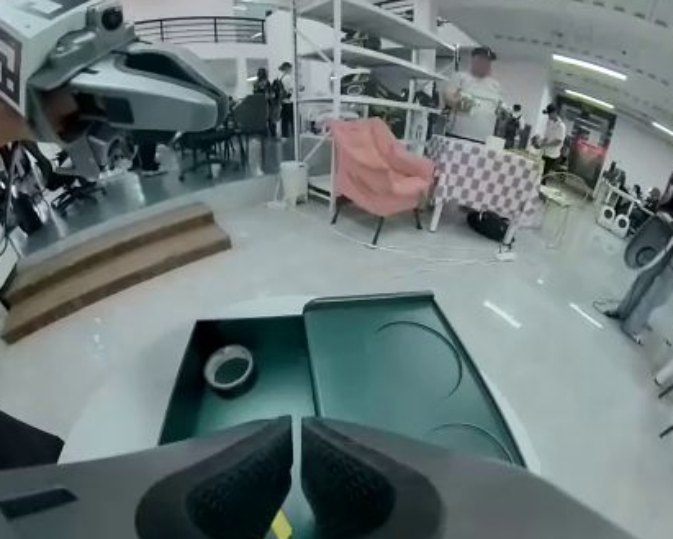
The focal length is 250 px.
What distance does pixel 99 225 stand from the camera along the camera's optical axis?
2018 millimetres

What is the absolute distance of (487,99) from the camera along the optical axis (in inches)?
105.80

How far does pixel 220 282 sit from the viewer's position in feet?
6.468

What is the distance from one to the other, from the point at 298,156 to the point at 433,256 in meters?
2.329

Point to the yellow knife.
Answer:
[279,526]

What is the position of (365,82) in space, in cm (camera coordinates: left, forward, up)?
(-45.3, 293.3, 245.2)

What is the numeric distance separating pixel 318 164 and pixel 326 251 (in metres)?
2.036

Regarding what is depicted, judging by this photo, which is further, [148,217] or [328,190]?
[328,190]

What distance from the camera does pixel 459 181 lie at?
2566mm

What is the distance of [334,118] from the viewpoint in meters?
2.648

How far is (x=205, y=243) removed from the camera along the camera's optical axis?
222.8 cm

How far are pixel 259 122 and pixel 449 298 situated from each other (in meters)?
3.660

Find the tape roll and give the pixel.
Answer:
(228, 366)

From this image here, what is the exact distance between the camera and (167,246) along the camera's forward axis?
212.6 cm

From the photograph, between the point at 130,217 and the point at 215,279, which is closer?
the point at 215,279

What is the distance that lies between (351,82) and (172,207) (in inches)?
109.94

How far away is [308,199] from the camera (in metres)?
3.659

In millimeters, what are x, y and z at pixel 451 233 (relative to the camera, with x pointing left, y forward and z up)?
(-1410, 2993, 453)

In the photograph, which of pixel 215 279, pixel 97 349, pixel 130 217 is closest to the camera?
pixel 97 349
